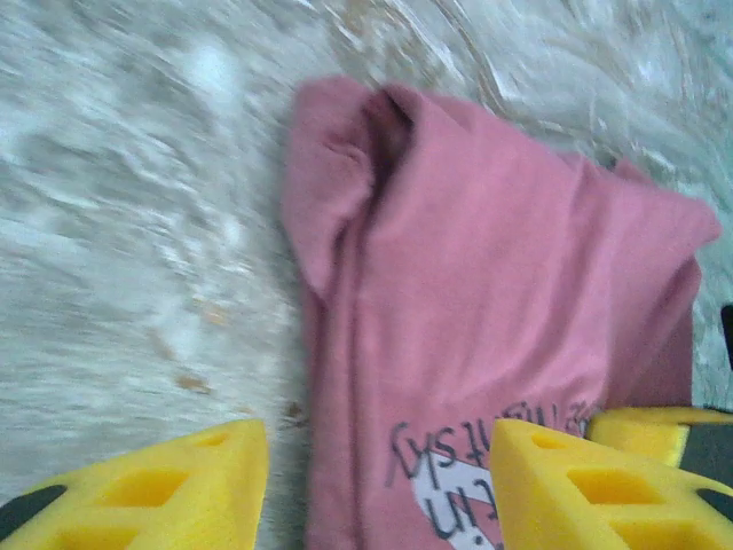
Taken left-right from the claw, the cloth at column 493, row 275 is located 4.2 centimetres to the right.
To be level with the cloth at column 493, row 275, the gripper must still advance 8.1 centimetres.
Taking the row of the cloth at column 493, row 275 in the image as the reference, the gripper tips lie below it.
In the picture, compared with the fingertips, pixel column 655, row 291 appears higher.
